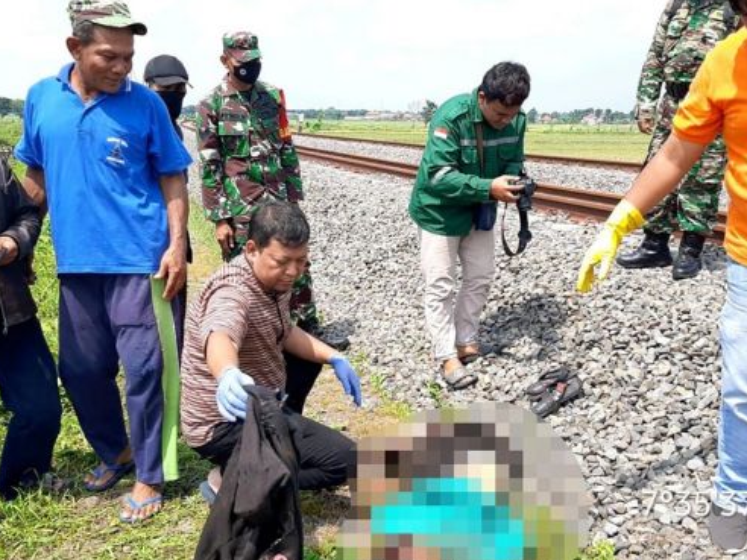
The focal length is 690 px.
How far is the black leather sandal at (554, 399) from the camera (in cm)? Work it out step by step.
Edges: (532, 411), (581, 380)
Real size ~ 33.1 cm
Size in pixels = sqrt((581 - 532)**2 + (411 - 380)**2) = 58 px
Distance = focal length * real size / size in pixels = 690 * 33.1 / 58 = 393.8 cm
